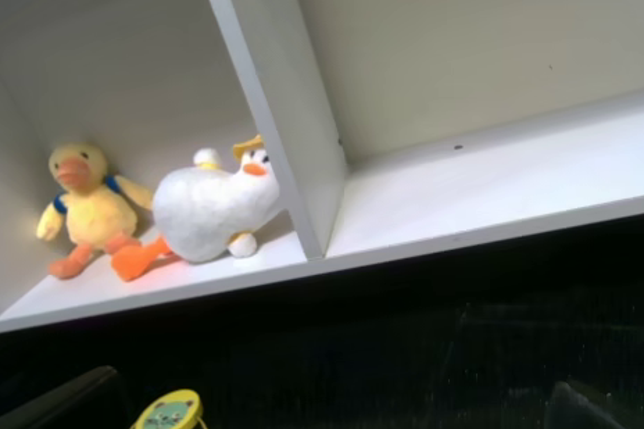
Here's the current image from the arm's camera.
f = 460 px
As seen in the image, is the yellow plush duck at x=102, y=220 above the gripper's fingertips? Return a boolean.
True.
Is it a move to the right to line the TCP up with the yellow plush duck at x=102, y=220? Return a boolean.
False
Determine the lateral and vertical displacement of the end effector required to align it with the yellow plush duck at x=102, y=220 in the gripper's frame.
It's 24.2 centimeters left and 12.0 centimeters down in the gripper's frame.
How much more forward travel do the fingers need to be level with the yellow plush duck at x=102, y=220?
32.3 centimeters from the fingertips.
